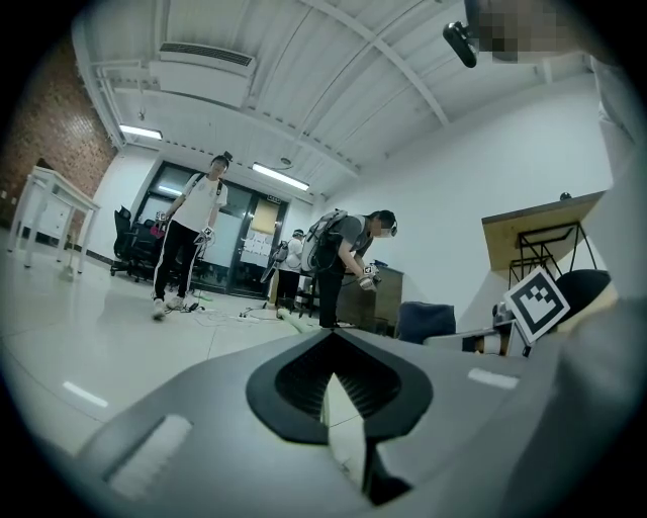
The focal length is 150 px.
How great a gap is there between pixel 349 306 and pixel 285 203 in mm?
3259

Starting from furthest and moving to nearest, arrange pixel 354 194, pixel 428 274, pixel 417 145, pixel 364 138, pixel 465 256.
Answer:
pixel 354 194
pixel 364 138
pixel 417 145
pixel 428 274
pixel 465 256

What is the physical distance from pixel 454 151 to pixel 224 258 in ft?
14.14

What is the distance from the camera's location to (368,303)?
1.41 metres

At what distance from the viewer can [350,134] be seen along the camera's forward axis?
6.917 ft

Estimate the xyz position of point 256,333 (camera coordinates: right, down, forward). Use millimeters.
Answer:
(-575, 625, 1096)

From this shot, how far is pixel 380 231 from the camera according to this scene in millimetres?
1314

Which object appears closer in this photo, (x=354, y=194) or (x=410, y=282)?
(x=410, y=282)

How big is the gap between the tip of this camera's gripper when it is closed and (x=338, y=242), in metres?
1.22

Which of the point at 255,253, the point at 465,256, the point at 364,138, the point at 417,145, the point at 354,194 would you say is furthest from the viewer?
the point at 255,253

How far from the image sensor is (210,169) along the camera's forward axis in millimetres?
1152

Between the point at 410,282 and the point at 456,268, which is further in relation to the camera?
the point at 410,282

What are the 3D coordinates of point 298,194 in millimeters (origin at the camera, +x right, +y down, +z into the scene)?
(-730, -1586, 3721)

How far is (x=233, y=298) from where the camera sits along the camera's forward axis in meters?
2.50

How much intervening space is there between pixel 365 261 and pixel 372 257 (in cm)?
13.7

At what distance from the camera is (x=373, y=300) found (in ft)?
4.47

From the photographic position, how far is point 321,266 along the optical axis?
1.31 m

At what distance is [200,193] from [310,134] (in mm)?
2068

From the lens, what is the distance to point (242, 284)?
10.202ft

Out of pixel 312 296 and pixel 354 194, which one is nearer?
pixel 312 296

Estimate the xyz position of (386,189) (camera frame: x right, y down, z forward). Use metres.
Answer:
(0.913, -1.027, 2.150)

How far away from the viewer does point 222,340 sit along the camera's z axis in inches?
31.26

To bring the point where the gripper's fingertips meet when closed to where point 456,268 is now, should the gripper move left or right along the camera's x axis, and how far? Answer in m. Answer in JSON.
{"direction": "right", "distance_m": 1.191}

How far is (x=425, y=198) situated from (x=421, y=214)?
214 millimetres

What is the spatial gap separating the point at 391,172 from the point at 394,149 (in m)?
0.52

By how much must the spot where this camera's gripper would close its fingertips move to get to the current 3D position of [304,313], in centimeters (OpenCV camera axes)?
(-40.0, 94.2, 245.4)

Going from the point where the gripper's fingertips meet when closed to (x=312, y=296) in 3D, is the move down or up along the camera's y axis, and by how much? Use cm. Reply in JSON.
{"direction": "down", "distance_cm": 56.8}
